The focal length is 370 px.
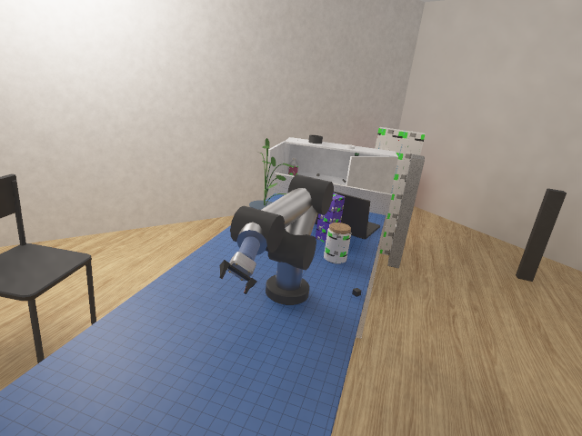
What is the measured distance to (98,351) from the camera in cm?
87.4

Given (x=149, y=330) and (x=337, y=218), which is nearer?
(x=149, y=330)

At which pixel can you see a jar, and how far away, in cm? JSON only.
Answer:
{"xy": [337, 242], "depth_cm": 139.1}

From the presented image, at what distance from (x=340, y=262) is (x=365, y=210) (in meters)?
0.303

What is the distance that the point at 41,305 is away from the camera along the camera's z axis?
228.8cm

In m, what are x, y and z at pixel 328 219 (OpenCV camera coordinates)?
(0.157, 0.006, 1.563)

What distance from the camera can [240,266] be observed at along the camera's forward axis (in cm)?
87.1

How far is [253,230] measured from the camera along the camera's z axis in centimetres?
96.3

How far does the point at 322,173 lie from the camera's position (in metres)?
2.926

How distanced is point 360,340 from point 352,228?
3.117ft

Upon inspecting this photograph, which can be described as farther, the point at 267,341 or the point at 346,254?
the point at 346,254

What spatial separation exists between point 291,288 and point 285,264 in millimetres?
82

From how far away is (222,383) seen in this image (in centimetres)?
82.5

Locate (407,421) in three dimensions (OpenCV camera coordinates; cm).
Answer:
(55.5, 96.6, 178.2)

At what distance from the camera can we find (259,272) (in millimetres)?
1307

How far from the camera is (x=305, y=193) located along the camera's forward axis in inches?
44.02

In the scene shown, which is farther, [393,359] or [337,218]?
[393,359]

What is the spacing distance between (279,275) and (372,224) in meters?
0.833
